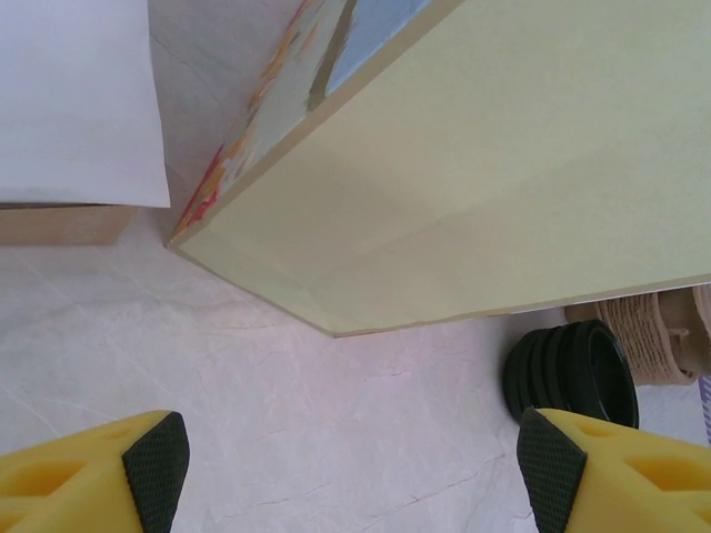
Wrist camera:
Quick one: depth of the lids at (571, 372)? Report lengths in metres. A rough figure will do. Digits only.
0.30
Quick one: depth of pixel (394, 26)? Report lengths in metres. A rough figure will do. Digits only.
0.08
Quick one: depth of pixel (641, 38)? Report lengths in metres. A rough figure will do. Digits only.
0.07
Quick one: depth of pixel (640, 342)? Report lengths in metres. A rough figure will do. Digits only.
0.37
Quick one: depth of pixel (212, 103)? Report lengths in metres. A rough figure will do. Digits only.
0.25
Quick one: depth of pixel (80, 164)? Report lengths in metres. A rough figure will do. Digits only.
0.14
